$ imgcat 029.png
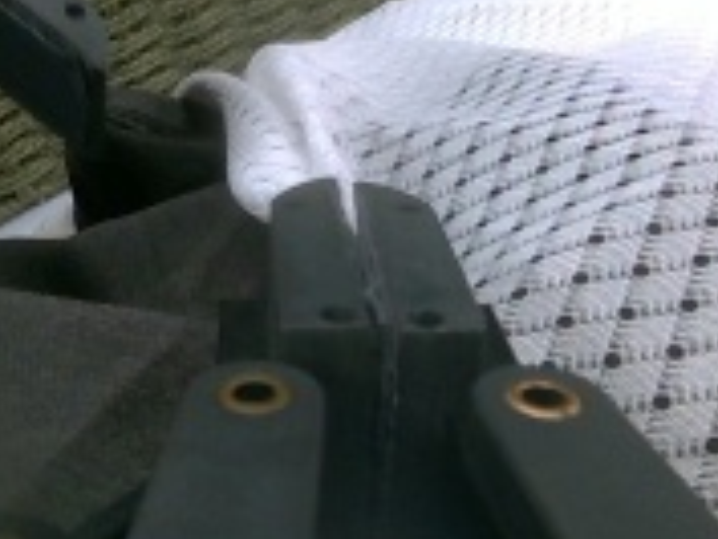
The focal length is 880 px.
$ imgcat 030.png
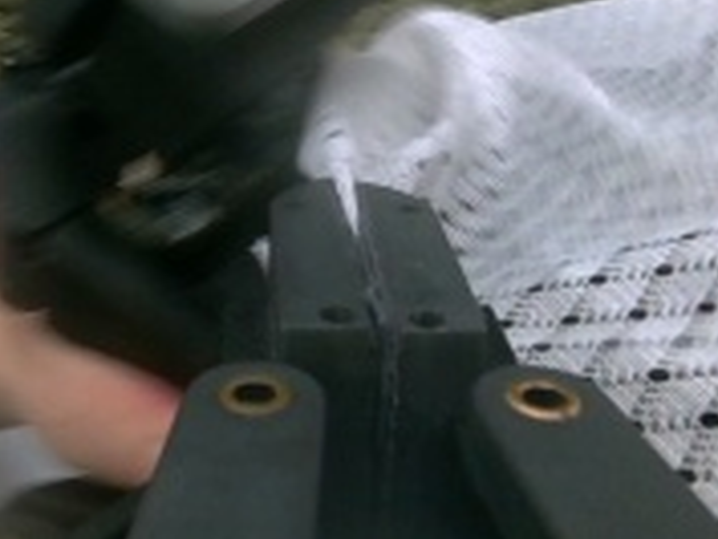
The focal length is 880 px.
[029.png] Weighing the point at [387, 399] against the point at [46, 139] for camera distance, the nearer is the point at [387, 399].
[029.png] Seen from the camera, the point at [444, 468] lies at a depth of 8 cm.
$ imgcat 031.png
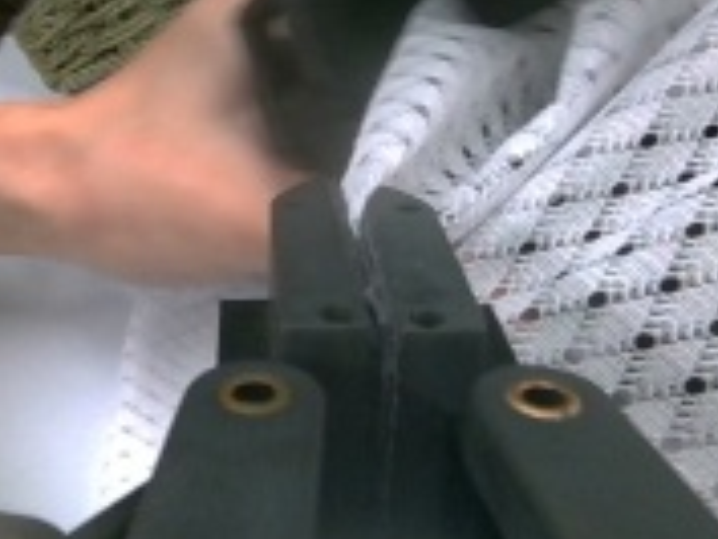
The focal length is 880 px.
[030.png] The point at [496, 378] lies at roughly 8 cm from the camera.
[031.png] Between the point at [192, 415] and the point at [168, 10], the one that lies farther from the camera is the point at [168, 10].
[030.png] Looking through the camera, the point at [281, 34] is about 12 cm away.
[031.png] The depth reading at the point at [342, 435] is 8 cm.
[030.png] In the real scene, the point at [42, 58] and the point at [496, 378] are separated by 9 cm, point to point.
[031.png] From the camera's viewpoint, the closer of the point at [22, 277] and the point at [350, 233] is the point at [350, 233].
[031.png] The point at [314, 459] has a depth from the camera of 6 cm.
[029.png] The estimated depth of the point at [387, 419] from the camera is 8 cm.
